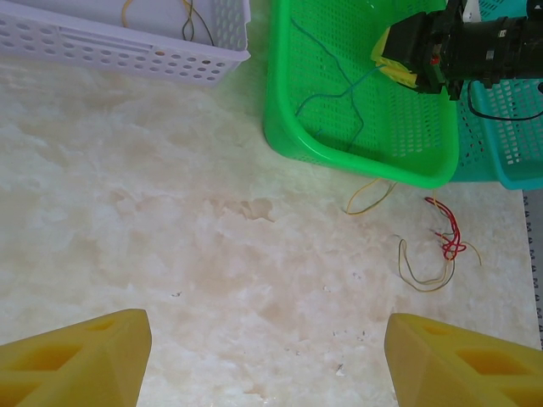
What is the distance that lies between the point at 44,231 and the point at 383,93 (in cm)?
47.4

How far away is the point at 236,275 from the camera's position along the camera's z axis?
1.166 ft

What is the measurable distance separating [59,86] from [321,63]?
32.6 centimetres

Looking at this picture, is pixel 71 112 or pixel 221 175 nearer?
pixel 71 112

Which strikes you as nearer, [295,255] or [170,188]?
[170,188]

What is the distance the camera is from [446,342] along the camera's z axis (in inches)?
2.86

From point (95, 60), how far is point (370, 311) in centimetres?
41.9

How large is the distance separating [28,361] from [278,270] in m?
0.321

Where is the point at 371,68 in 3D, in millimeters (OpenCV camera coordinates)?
(163, -214, 515)

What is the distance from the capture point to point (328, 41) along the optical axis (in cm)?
48.3

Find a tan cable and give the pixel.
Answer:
(429, 281)

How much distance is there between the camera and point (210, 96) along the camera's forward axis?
0.382m

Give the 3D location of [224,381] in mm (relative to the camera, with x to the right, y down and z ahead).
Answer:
(-41, 173, 328)

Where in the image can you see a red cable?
(456, 229)

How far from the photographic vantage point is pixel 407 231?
1.612 ft

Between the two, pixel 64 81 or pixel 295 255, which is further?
pixel 295 255

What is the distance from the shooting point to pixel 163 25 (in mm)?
369

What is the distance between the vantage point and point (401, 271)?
0.470 m

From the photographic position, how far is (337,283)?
414 mm

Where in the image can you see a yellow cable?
[366,209]
